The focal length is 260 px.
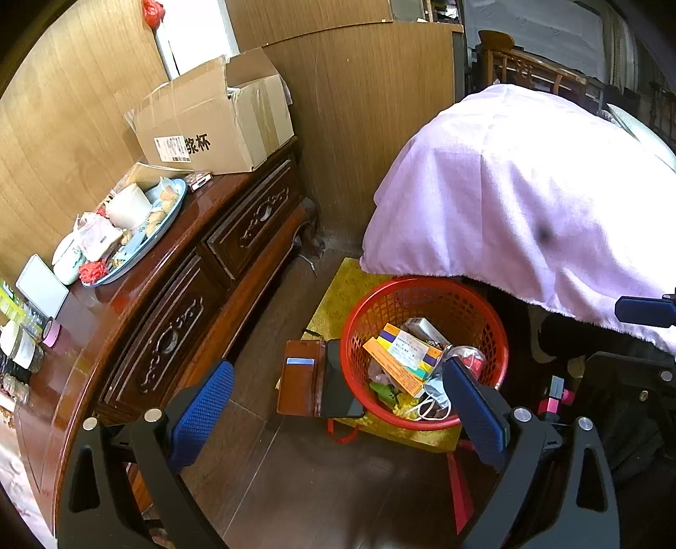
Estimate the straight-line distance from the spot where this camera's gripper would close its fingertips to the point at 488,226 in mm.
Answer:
230

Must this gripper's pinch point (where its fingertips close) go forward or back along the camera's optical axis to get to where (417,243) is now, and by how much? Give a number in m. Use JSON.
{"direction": "forward", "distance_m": 0.178}

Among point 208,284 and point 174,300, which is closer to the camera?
point 174,300

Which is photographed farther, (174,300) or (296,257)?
(296,257)

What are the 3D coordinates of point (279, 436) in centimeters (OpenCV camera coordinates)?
(-14.8, 36.6, 55.3)

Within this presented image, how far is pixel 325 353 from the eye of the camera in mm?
490

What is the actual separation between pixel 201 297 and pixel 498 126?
0.556 metres

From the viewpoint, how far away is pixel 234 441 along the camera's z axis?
0.549m

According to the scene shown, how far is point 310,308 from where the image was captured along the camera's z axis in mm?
766

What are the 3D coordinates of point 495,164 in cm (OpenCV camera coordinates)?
(16.5, -13.0, 21.7)

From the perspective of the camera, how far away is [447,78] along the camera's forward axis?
37.1cm

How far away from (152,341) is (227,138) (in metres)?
0.399

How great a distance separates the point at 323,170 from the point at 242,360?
59.4 cm

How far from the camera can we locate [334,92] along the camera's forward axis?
0.492 m

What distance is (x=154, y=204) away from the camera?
1.451 ft

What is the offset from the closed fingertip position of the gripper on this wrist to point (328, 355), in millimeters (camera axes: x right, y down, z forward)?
(-21, 96, 356)

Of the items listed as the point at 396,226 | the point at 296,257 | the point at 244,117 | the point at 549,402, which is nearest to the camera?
the point at 549,402

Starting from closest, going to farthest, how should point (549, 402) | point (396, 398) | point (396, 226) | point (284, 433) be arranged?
1. point (549, 402)
2. point (396, 226)
3. point (396, 398)
4. point (284, 433)

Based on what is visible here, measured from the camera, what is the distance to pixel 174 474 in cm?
4.4

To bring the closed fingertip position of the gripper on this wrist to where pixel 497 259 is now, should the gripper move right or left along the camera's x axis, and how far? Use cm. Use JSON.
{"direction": "right", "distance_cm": 18.0}

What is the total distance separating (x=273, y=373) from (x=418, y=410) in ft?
1.447

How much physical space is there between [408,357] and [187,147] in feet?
2.006

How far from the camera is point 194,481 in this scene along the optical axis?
475 millimetres

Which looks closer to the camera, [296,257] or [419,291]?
[419,291]

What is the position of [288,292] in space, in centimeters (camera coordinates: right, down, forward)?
(-16.0, 1.4, 81.1)

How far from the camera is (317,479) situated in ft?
1.576

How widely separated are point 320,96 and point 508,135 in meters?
0.474
